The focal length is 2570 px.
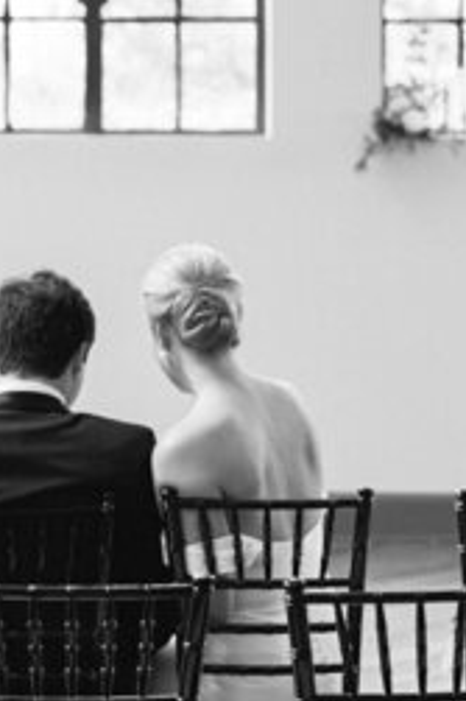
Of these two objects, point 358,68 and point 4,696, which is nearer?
point 4,696

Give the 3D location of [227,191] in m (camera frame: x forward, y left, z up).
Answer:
(10.95, 0.02, 0.68)

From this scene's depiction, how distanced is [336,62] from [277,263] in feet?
2.91

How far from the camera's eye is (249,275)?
10946mm

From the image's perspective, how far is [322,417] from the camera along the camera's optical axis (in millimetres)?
10987

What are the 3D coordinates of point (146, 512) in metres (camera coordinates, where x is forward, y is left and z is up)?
(4.61, 0.16, -0.29)

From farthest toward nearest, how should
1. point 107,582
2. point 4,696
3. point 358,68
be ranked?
point 358,68 > point 107,582 > point 4,696

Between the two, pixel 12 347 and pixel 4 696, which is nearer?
pixel 4 696

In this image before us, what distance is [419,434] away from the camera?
11.0 meters

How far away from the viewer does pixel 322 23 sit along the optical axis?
10.9 metres

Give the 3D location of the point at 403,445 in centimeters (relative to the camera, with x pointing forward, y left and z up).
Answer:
(1101, -73, -41)

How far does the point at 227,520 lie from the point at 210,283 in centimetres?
49

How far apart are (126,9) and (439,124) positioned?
1.47m

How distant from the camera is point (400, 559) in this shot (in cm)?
1015

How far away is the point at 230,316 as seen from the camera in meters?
5.06

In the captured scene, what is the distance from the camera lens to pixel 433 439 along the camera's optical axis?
36.2 ft

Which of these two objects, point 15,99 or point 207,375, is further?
point 15,99

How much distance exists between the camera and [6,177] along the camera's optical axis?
431 inches

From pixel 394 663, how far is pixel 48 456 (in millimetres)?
3198

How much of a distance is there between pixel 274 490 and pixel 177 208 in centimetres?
602

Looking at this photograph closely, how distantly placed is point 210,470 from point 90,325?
0.38 metres

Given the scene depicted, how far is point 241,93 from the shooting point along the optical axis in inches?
442

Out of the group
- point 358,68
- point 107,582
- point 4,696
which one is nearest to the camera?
point 4,696
